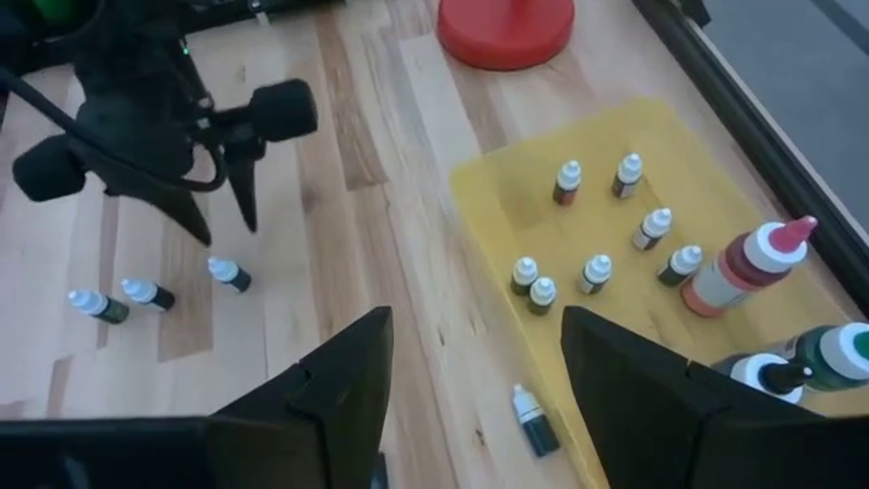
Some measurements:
Operator: Is nudging the white cap at [846, 360] to the right in the camera frame the way to close the gap between it and the gripper? Answer in JSON.
Robot: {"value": "no"}
Operator: As a shutter curtain closes across the frame starting from the right, which is hidden last, the small dark bottle at [88, 300] or the red-capped food coloring bottle at [755, 262]? Answer in JSON.
Robot: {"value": "the small dark bottle"}
Operator: Would a coin placed midway between the small dark bottle at [88, 300] and the red-capped food coloring bottle at [755, 262] be on the right of the red-capped food coloring bottle at [755, 262] in the photo? Answer in JSON.
Robot: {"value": "no"}
Operator: Which answer, right or left, is the mistaken side of the gripper where the white cap at [846, 360] sits in the camera view? Answer in JSON.
Robot: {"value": "left"}
